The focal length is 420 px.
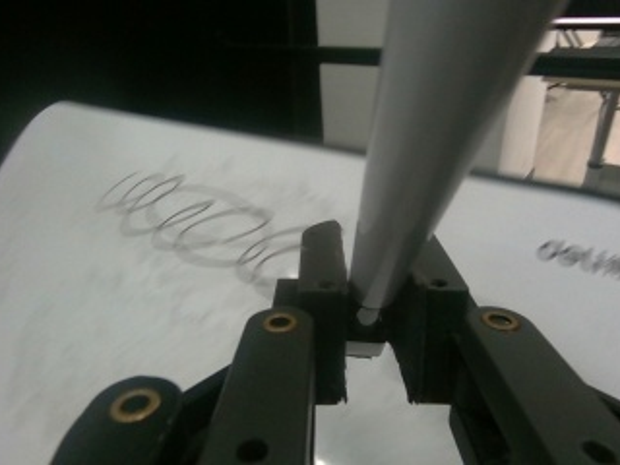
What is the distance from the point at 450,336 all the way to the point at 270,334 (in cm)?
3.2

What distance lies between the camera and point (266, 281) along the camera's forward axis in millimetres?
170

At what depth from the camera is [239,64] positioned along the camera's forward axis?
140.0cm

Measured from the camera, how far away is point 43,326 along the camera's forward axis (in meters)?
0.223

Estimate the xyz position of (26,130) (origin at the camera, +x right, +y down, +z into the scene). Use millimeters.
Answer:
(-211, -76, 320)

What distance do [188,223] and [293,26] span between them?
146.2cm

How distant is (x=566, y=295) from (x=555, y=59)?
0.823 meters

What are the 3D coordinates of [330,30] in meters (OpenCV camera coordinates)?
(0.073, -0.714, 1.478)

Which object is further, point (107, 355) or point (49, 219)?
point (49, 219)

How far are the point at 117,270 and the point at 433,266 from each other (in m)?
0.179

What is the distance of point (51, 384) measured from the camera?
204 mm

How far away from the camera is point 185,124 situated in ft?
0.767

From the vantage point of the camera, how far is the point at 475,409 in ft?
0.224

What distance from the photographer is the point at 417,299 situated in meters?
0.077

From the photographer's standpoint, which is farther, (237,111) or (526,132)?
(526,132)

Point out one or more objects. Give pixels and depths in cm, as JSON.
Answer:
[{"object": "scribble", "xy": [198, 223], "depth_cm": 20.0}]

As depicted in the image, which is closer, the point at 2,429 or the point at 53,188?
the point at 2,429

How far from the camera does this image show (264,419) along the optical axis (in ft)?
0.170
